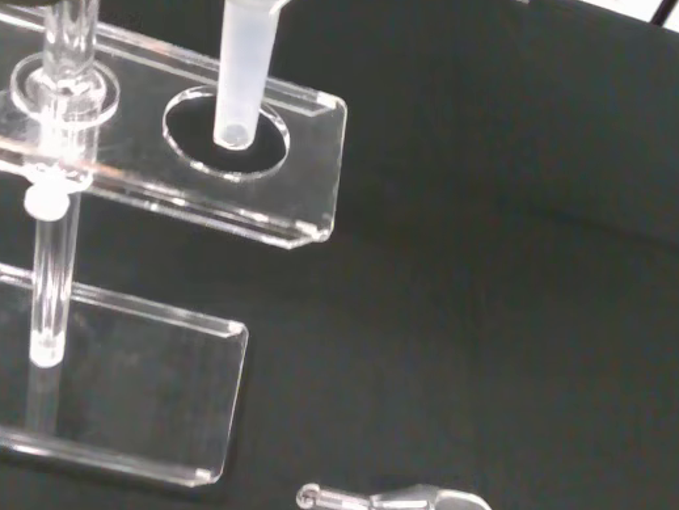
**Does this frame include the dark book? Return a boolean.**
False

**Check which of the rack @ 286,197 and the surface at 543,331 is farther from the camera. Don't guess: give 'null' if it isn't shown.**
The surface at 543,331.

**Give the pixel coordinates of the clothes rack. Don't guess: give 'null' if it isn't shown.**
null

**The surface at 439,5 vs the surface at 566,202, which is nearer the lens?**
The surface at 566,202.

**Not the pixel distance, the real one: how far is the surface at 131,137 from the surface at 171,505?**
0.202 m.

